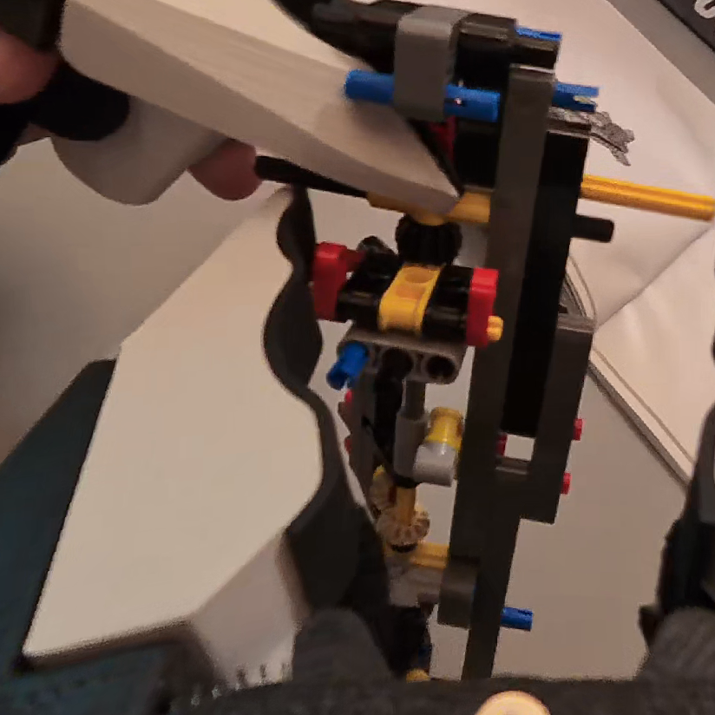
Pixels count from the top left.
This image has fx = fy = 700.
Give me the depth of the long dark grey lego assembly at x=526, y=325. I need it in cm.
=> roughly 13.7 cm
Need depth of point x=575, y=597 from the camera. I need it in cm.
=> roughly 26.3 cm
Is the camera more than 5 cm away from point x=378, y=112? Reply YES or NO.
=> YES
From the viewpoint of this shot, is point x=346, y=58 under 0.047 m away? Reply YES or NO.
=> NO
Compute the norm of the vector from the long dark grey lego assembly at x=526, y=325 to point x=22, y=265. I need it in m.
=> roughly 0.184 m
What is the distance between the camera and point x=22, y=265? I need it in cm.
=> roughly 25.6 cm
